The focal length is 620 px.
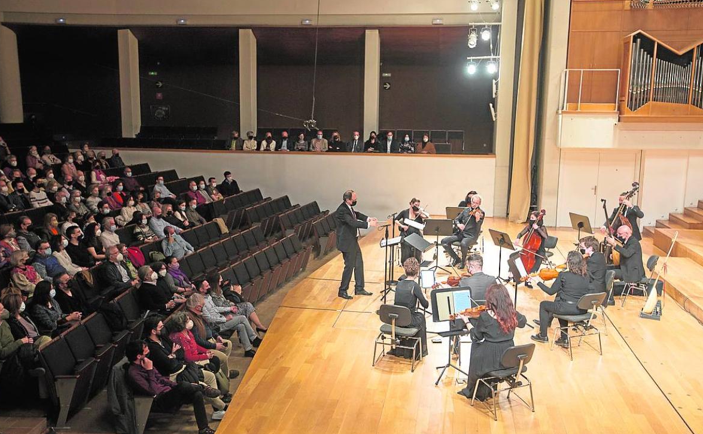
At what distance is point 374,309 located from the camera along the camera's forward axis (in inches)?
292

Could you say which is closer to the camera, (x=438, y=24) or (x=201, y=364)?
(x=201, y=364)

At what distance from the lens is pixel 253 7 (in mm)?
14298

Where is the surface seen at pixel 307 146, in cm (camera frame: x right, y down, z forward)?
(-104, -164, 1458)

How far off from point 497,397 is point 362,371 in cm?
127

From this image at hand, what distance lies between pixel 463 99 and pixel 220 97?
267 inches

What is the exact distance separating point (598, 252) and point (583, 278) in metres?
0.68

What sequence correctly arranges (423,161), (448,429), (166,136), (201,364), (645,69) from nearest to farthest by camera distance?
(448,429) < (201,364) < (645,69) < (423,161) < (166,136)

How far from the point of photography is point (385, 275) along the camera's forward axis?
844 cm

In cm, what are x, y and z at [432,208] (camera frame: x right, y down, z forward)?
(181, -19, 1376)

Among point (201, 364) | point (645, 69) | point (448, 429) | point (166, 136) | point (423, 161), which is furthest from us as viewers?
point (166, 136)

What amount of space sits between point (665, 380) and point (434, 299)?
7.47 ft

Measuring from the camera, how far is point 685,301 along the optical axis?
7.59m

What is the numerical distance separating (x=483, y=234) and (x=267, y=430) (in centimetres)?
752

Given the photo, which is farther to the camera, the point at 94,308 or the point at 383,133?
the point at 383,133

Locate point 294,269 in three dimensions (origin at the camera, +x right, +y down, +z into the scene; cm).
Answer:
(-89, 81, 965)

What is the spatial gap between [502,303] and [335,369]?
6.11 feet

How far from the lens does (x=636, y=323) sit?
698cm

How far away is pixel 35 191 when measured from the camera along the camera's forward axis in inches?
378

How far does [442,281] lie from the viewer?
27.3 ft

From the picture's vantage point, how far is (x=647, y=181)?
12.5 metres

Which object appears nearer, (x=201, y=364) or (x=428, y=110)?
(x=201, y=364)

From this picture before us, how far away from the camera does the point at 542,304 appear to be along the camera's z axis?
6.34 meters
